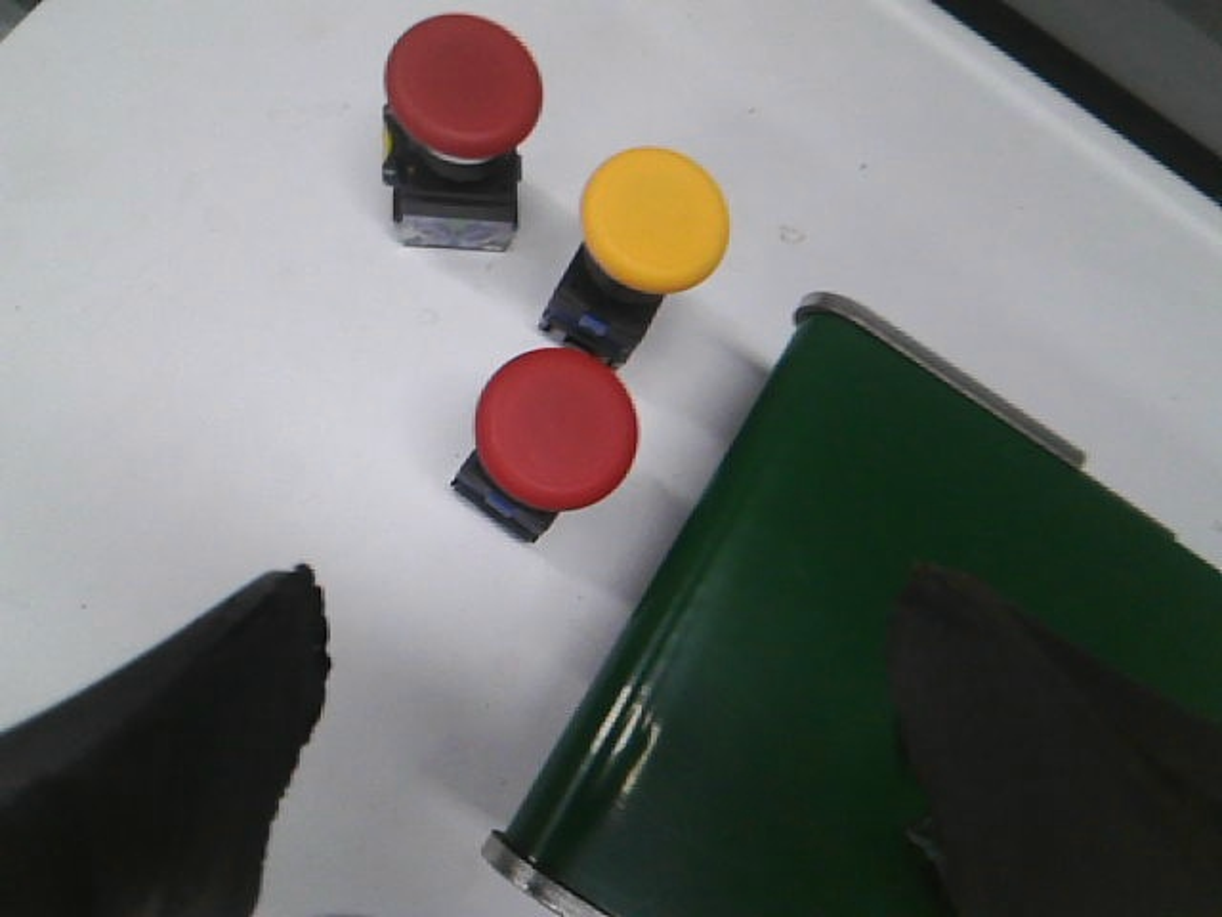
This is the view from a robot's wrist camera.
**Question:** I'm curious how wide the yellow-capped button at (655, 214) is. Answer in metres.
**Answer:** Approximately 0.036 metres.

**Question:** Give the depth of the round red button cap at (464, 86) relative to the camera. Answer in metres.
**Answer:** The depth is 0.228 metres.

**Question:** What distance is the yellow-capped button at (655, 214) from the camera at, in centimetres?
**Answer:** The camera is 23.0 centimetres from the yellow-capped button at (655, 214).

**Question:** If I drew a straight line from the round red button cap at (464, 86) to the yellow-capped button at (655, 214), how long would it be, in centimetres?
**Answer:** The distance is about 5.5 centimetres.

